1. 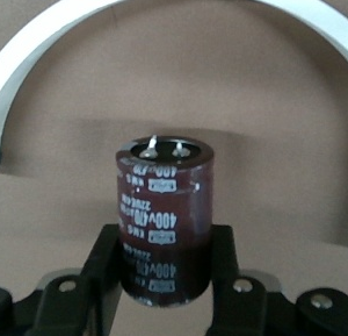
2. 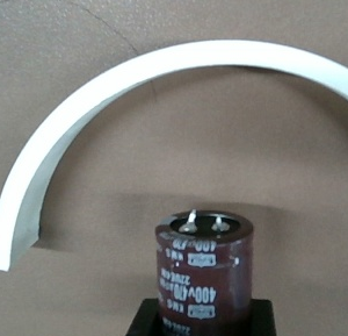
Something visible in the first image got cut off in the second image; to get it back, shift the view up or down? Down
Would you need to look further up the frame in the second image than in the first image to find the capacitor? No
